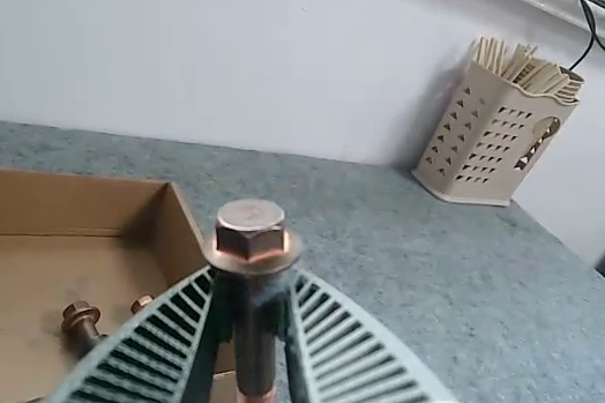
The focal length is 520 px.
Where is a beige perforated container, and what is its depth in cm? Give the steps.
Position in the image: (495, 128)
Opposite edges: (461, 202), (521, 87)
Span in the image = √((521 - 461)² + (202 - 87)²) = 130 px
Physical span ≈ 15.7 cm
Depth = focal length × physical span / span in the image = 520 × 15.7 / 130 = 62.8 cm
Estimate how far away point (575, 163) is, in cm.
81.1
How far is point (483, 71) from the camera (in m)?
0.594
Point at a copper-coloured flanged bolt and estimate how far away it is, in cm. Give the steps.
Position in the image: (80, 315)
Opposite edges: (67, 336), (100, 314)
Span in the image = √((100 - 67)² + (336 - 314)²) = 40 px
Physical span ≈ 2.1 cm
Depth = focal length × physical span / span in the image = 520 × 2.1 / 40 = 27.3 cm
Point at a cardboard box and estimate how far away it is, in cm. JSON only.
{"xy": [2, 246], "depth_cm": 32.2}
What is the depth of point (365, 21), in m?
0.534
